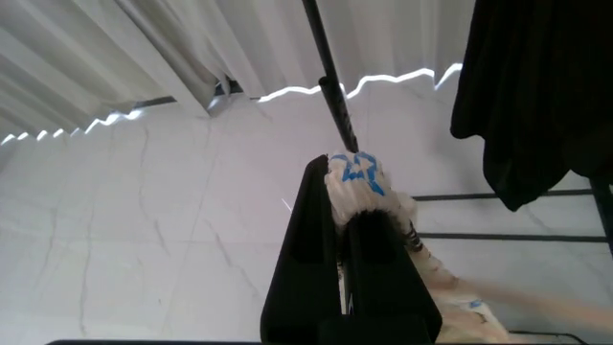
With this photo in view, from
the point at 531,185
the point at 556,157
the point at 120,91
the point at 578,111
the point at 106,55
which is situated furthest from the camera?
the point at 120,91

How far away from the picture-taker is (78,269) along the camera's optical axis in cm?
158.0

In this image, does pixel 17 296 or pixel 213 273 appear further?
pixel 17 296

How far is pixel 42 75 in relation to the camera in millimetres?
1773

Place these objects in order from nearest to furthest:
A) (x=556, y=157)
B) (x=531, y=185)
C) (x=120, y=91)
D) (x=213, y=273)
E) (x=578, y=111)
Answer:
(x=578, y=111), (x=556, y=157), (x=531, y=185), (x=213, y=273), (x=120, y=91)

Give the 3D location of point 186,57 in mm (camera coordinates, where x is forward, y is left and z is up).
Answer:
(1580, 604, 597)

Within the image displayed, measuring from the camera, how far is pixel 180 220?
1.529 m

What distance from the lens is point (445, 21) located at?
1222 millimetres

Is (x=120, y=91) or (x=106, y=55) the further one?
(x=120, y=91)

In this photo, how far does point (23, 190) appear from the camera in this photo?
2.050 m

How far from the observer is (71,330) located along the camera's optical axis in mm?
1415

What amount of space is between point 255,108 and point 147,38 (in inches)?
23.92

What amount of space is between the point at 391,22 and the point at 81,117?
206.6 cm

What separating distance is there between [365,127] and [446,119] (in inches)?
13.80

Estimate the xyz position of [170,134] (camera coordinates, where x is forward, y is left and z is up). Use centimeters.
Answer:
(184.5, 79.5, 23.3)

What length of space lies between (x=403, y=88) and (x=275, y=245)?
94.6 centimetres

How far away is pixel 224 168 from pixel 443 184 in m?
1.032

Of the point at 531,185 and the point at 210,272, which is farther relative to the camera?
the point at 210,272

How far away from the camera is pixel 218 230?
1431 mm

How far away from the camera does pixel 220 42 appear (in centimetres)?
143.5

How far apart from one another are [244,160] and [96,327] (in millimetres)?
1004

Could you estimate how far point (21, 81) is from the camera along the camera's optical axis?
1.833 metres

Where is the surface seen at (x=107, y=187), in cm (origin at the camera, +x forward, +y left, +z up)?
(181.0, 115.6, -8.0)
